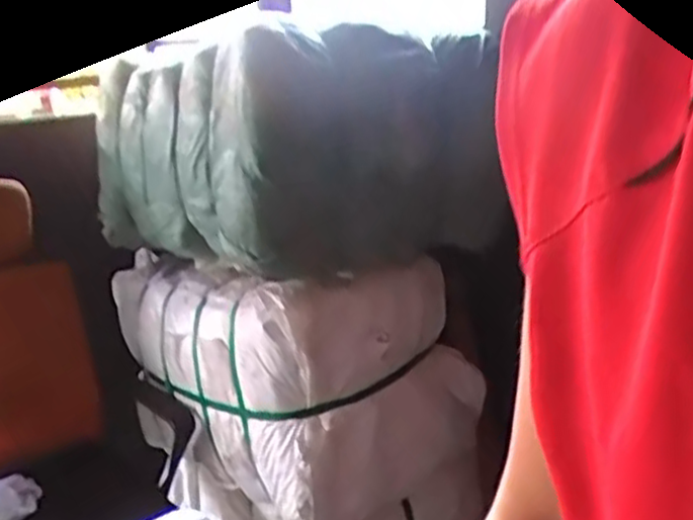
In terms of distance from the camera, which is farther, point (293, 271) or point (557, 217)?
point (293, 271)

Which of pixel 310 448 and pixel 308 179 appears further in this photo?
pixel 310 448

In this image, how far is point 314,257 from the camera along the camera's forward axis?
1307 mm

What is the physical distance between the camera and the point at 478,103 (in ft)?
4.70

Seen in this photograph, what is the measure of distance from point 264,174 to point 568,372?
939 millimetres

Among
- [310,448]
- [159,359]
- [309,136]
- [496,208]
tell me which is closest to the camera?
[309,136]

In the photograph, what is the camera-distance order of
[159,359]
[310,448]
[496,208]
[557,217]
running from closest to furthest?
[557,217], [310,448], [496,208], [159,359]

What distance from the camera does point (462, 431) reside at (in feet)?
5.19

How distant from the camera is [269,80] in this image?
1175 mm

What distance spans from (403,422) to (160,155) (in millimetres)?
717

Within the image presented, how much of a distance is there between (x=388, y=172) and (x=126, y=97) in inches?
23.93

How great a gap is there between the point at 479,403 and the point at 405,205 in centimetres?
49.7

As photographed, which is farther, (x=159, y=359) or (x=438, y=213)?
(x=159, y=359)

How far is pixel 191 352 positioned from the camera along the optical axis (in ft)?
5.03

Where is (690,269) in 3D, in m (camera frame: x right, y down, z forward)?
(0.110, 0.003, 0.237)

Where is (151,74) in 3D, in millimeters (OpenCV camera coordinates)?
(-402, -382, 1530)

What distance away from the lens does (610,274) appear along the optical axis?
27.5cm

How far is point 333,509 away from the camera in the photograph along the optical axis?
141.4 cm

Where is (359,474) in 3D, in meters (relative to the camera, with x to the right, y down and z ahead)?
(0.025, 0.415, 1.434)

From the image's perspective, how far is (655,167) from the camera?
0.25 metres

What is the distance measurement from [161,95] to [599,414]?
1.32m

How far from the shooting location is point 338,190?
127.6 centimetres

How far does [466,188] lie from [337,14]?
1.392 ft
